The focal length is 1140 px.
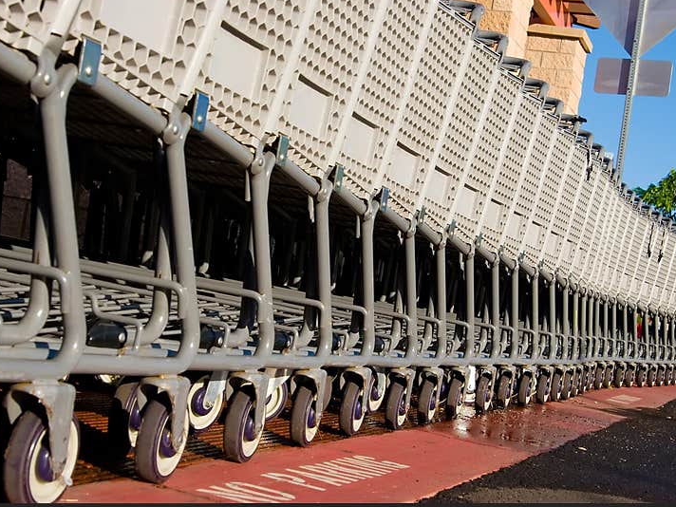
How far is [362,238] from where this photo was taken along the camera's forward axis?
7944 millimetres

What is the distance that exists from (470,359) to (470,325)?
329mm

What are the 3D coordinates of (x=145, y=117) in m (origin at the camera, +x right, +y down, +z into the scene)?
(-0.88, -0.62, 5.22)

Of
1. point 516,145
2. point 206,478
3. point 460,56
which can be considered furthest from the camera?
point 516,145

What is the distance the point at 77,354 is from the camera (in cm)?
441

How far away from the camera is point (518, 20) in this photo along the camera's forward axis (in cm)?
2119

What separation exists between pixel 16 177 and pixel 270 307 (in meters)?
9.56

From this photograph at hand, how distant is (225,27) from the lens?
5816 mm

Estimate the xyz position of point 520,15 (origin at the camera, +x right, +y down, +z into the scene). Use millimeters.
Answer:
(3402, -4427, 21311)

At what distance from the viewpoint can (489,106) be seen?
10.1 meters

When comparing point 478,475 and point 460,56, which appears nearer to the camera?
point 478,475

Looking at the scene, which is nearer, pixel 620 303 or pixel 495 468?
pixel 495 468

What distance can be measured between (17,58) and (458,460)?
4.31 m

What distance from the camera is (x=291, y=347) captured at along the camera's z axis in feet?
22.2

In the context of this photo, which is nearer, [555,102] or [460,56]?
[460,56]

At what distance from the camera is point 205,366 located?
564 cm

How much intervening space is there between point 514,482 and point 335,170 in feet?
7.32

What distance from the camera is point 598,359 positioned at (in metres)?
16.4

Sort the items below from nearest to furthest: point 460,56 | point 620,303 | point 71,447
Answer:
point 71,447 < point 460,56 < point 620,303

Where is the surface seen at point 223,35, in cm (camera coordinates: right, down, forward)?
(-58, -111, 581)

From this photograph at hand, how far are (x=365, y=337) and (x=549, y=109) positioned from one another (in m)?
5.34

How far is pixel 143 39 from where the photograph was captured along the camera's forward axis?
17.1 feet

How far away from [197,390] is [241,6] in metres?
2.04
